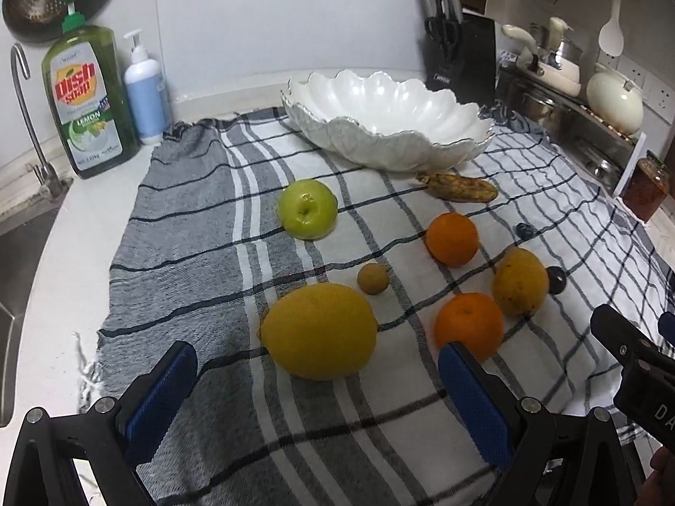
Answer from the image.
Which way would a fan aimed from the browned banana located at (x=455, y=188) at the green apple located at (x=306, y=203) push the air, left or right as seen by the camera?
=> left
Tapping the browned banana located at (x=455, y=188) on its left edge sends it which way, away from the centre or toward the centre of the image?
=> away from the centre
